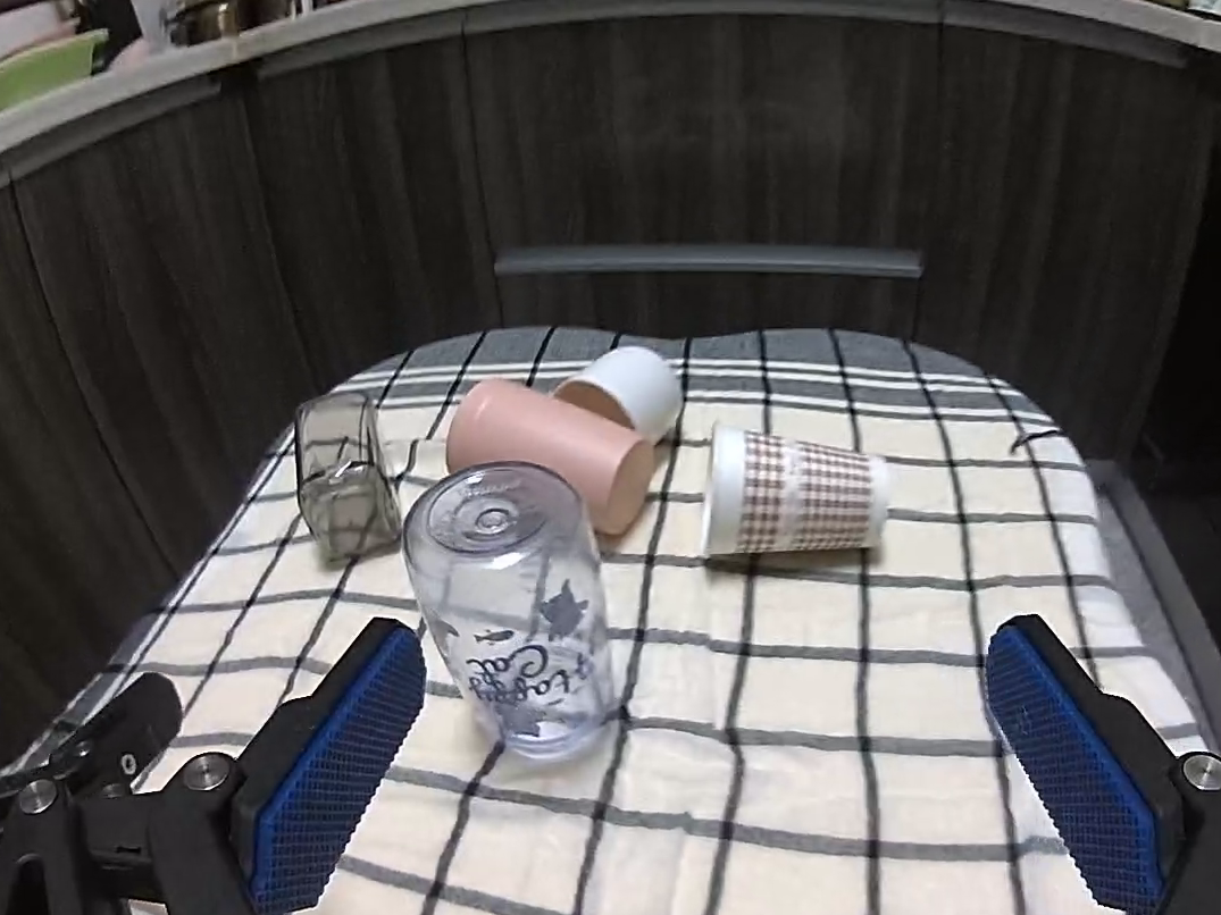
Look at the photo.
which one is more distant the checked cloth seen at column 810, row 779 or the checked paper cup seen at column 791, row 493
checked paper cup
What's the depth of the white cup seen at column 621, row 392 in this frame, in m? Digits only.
0.415
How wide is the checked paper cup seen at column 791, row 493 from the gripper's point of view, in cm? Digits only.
5.9
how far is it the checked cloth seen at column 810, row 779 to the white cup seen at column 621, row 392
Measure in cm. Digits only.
24.4
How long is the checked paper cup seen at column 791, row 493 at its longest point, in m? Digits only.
0.096
